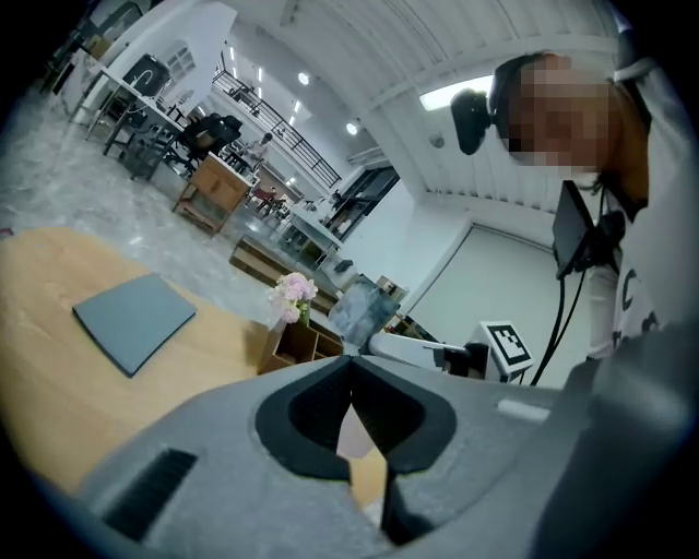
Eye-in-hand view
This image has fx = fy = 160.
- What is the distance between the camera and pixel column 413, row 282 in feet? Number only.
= 7.4
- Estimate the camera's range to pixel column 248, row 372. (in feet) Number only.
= 0.9
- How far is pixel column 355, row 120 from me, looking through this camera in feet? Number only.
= 15.7
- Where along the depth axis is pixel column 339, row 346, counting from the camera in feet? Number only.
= 1.5
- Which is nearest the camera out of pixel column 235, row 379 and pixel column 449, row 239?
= pixel column 235, row 379
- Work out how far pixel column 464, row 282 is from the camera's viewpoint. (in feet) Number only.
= 6.4
